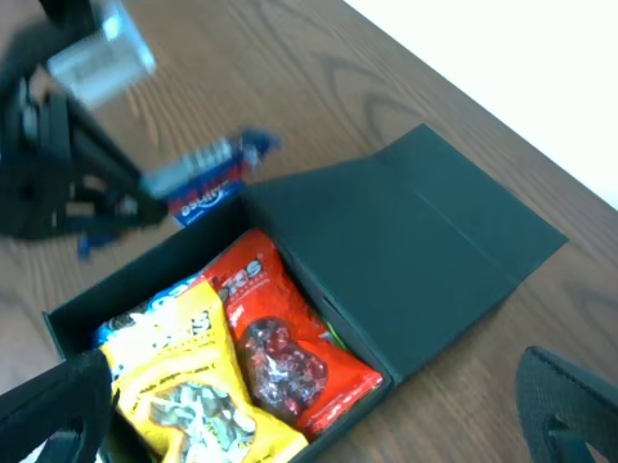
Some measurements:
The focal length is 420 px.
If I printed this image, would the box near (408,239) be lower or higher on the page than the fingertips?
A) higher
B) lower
A)

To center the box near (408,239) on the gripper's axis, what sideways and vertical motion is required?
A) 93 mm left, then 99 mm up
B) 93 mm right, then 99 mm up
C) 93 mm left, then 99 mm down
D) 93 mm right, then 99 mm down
D)

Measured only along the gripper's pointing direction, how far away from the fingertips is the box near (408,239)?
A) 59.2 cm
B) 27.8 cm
B)

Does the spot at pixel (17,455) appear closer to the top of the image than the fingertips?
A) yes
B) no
B)

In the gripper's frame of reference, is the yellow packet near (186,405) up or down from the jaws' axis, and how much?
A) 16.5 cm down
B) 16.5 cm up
A)

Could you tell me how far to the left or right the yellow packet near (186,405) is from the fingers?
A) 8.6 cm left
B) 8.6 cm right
A)

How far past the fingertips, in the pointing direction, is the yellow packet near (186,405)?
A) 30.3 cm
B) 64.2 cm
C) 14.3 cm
C)

